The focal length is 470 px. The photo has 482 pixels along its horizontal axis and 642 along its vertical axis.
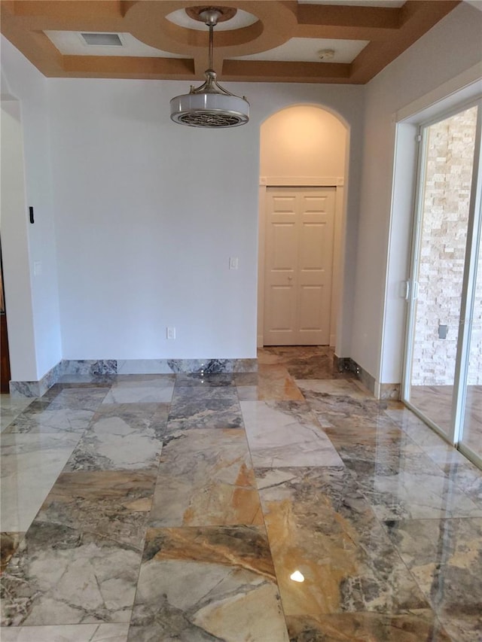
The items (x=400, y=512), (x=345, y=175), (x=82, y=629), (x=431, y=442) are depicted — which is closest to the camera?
(x=82, y=629)

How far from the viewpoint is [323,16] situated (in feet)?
10.3

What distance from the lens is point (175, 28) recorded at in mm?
3330

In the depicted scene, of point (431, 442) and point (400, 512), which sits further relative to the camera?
point (431, 442)

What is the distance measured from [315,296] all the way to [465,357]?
3.08m

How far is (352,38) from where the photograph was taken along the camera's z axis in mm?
3373

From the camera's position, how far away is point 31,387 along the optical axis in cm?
415

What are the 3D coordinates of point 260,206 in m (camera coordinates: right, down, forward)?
(0.25, -1.41, 5.84)

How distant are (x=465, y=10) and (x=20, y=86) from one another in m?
3.21

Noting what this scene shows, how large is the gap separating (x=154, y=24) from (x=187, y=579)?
3.25 meters

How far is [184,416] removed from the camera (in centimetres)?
379

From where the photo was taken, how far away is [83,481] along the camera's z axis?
110 inches

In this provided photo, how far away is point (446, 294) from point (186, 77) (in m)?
2.97

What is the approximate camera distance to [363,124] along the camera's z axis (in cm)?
462

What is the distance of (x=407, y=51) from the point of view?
11.8 feet

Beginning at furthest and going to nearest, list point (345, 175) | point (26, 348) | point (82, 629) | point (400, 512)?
1. point (345, 175)
2. point (26, 348)
3. point (400, 512)
4. point (82, 629)

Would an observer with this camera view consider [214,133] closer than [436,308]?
No

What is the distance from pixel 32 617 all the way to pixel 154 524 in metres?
0.68

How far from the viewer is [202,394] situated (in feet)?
14.1

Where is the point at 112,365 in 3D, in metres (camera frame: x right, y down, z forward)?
(-1.32, 0.46, 4.87)

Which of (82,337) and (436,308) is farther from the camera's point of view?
(82,337)

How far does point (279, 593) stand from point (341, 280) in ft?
11.5

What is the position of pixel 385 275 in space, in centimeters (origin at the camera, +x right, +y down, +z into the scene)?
(123, -38, 402)
